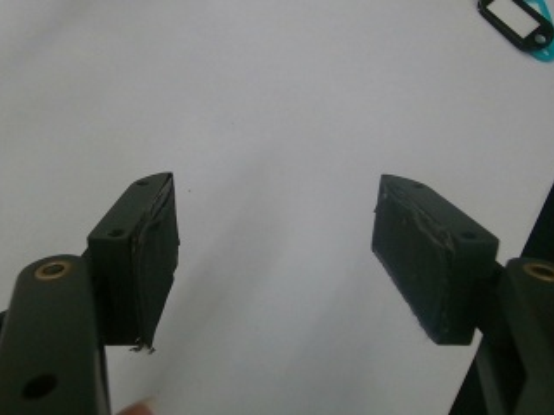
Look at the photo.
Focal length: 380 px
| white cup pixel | Not in frame |
| camera distance the teal tag @ (553,49) minus the point at (56,191) | 0.078 m |
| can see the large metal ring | NO |
